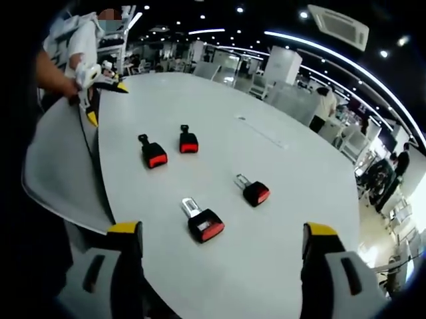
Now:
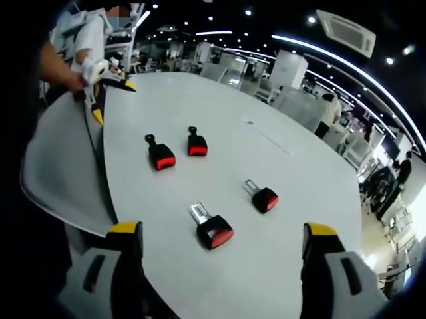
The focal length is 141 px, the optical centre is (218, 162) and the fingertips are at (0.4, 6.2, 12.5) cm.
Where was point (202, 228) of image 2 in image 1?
[193, 222]
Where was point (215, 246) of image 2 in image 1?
[206, 240]
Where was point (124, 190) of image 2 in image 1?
[119, 189]
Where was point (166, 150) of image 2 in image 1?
[158, 148]
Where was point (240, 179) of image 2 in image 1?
[232, 174]
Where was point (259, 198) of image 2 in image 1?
[250, 191]
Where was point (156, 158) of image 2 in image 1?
[149, 157]
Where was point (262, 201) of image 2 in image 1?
[253, 195]
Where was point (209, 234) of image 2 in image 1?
[200, 227]
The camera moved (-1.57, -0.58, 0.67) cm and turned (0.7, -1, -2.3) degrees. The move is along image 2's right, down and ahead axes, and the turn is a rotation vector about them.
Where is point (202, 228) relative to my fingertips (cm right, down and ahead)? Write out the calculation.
In image 1: (193, 222)
Lens distortion: small
With the camera's turn undone = (193, 222) rotated by (-0.7, 1, 2.3) degrees = (193, 223)
Shift in x = 193 - 202 = -9 px, too small to triangulate
Depth ≈ 20.4 cm
Right of the camera ≈ -2.4 cm
Down from the camera ≈ 10.5 cm
Offset = (right, down, depth) - fingertips = (-2.4, 10.5, 20.4) - (0.4, 6.2, 12.5) = (-2.8, 4.3, 7.9) cm
Between the fingers? no
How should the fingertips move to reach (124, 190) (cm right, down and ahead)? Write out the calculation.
In image 1: (119, 189)
Lens distortion: too large to triangulate
Depth ≈ 23.4 cm
Right of the camera ≈ -18.9 cm
Down from the camera ≈ 5.6 cm
Offset = (right, down, depth) - fingertips = (-18.9, 5.6, 23.4) - (0.4, 6.2, 12.5) = (-19.3, -0.6, 10.9) cm
Between the fingers? no
